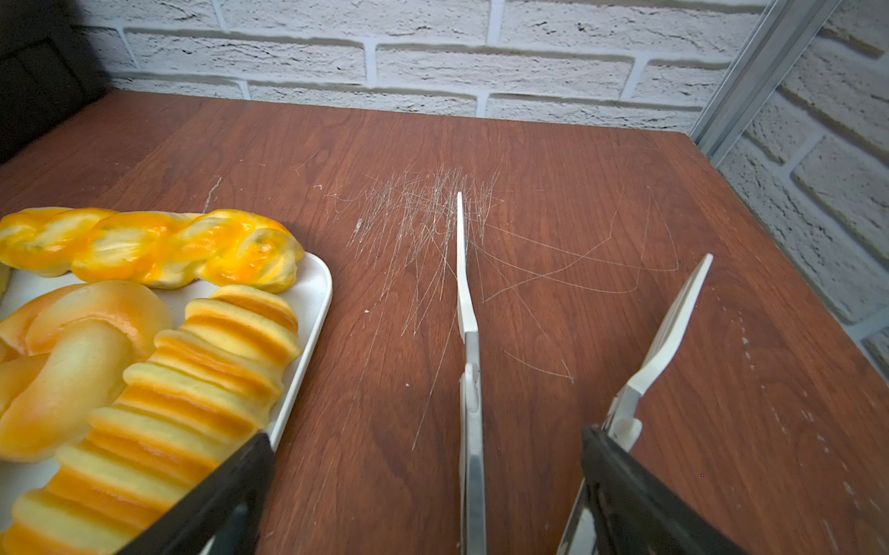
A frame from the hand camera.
1. how far is the small loaf at (196, 401) away from the gripper tips
Use m. No need to be exact.
0.10
2. Identify whether the tray at (310, 295) is left or right of the gripper in the image.
left
3. How much approach distance remains between the fingertips and the tray at (310, 295)? Use m. No need to be exact.
0.11
